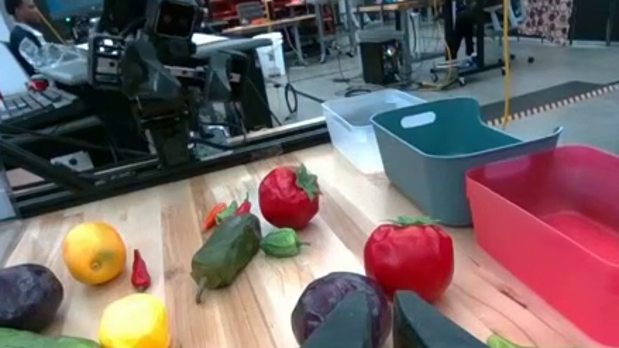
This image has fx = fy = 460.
Laying a cloth over one half of the frame, right or left, which half leaves the red tomato near (408, 252) uncovered?
Answer: left
To centre the red tomato near (408, 252), which direction would be counterproductive to pan, left or right?
Answer: left
